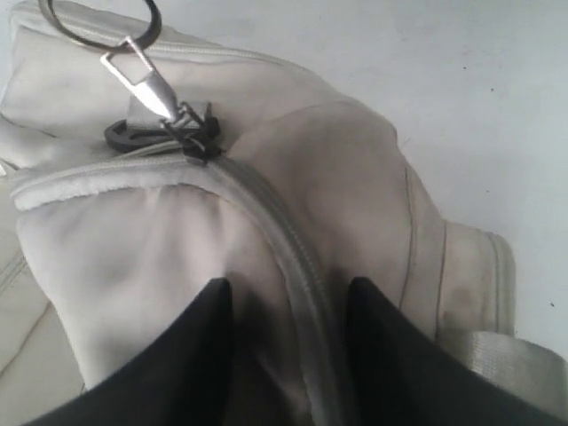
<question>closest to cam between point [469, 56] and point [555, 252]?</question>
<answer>point [555, 252]</answer>
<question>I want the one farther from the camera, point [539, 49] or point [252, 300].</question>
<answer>point [539, 49]</answer>
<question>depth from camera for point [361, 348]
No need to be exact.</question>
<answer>about 10 centimeters</answer>
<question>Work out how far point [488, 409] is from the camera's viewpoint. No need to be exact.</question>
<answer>about 6 centimeters</answer>
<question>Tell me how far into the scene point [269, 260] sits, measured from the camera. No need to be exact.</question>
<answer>about 11 centimeters</answer>
